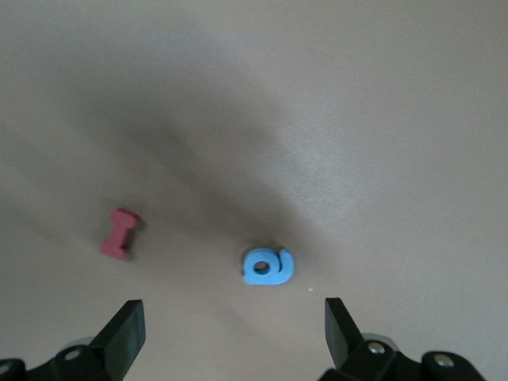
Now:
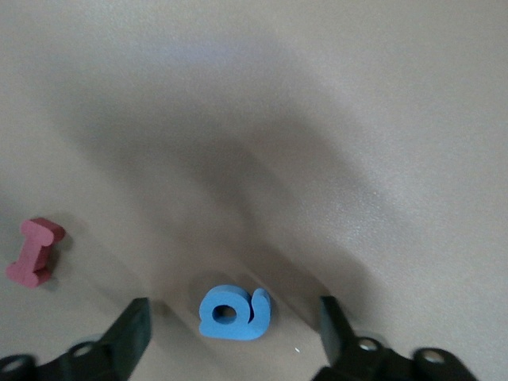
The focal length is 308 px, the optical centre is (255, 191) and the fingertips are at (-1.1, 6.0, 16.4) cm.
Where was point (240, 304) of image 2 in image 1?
[272, 260]
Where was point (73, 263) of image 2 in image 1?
[147, 240]
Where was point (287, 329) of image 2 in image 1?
[304, 275]
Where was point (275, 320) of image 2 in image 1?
[297, 269]
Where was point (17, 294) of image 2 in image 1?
[108, 263]
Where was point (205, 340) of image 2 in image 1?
[249, 286]
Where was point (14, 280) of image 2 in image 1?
[105, 254]
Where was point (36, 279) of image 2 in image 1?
[122, 253]
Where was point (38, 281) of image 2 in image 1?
[123, 254]
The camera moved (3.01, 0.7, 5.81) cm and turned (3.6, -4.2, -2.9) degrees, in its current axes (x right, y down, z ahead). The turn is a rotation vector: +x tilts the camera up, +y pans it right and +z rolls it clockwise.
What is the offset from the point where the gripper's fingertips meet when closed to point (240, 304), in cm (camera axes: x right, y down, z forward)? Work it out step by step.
Same point in image 1: (272, 260)
Lens distortion: small
With the camera's turn undone = (272, 260) rotated by (-3.6, 4.2, 2.9) degrees = (291, 283)
Shift in x = 291 - 240 = 51 px
Pixels from centre = 291 - 255 = 36 px
Depth = (focal length * move right - pixels from centre * move ahead) / shift = (308 * 3.01 - 36 * 5.81) / 51 = (927.08 - 209.16) / 51 = 717.92 / 51 = 14.1 cm
Right of the camera = (x - centre x) * depth / focal length = (240 - 255) * 14.1 / 308 = -0.7 cm
Down from the camera = (y - centre y) * depth / focal length = (304 - 191) * 14.1 / 308 = 5.2 cm
From the fingertips = (right, down, depth) - fingertips = (-0.7, 5.2, 14.1) - (-1.1, 6.0, 16.4) = (0.4, -0.8, -2.3) cm
Between the fingers? maybe
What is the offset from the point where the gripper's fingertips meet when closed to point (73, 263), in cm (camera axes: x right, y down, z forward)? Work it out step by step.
Same point in image 1: (147, 240)
Lens distortion: small
With the camera's turn undone = (147, 240) rotated by (-3.6, 4.2, 2.9) degrees = (168, 254)
Shift in x = 168 - 73 = 95 px
Pixels from centre = 168 - 255 = -87 px
Depth = (focal length * move right - pixels from centre * move ahead) / shift = (308 * 3.01 - (-87) * 5.81) / 95 = (927.08 - (-505.47)) / 95 = 1432.55 / 95 = 15.1 cm
Right of the camera = (x - centre x) * depth / focal length = (73 - 255) * 15.1 / 308 = -8.9 cm
Down from the camera = (y - centre y) * depth / focal length = (263 - 191) * 15.1 / 308 = 3.5 cm
From the fingertips = (right, down, depth) - fingertips = (-8.9, 3.5, 15.1) - (-1.1, 6.0, 16.4) = (-7.8, -2.5, -1.3) cm
Between the fingers? no
